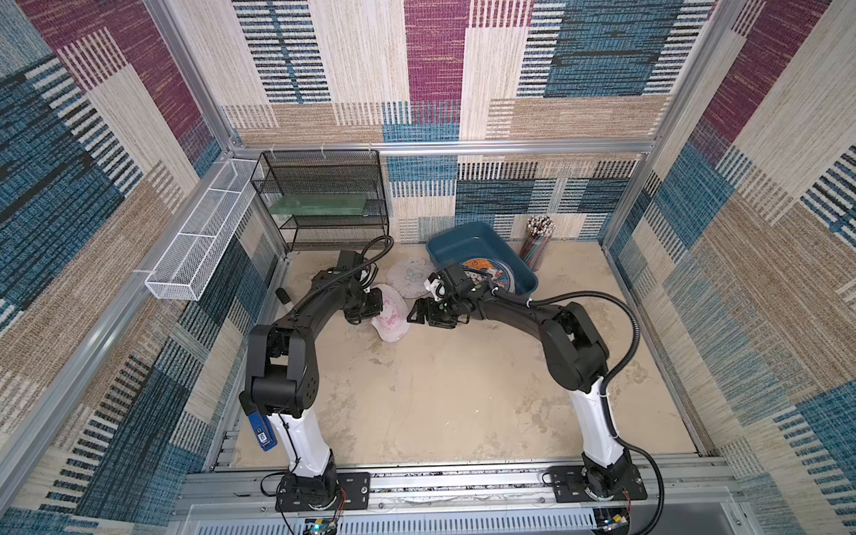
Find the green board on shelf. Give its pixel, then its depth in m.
(291, 204), 0.997 m
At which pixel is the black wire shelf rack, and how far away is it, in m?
(323, 202), 0.992 m
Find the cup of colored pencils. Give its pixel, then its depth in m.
(540, 227), 1.024 m
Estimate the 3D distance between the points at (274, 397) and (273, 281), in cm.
79.3
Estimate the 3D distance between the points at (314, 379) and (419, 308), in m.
0.379
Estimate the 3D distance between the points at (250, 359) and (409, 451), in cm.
46.8
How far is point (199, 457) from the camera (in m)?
0.820
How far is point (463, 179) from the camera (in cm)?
107.7
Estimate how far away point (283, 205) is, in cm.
104.2
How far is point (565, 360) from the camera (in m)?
0.554
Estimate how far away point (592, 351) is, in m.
0.580
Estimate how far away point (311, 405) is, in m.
0.540
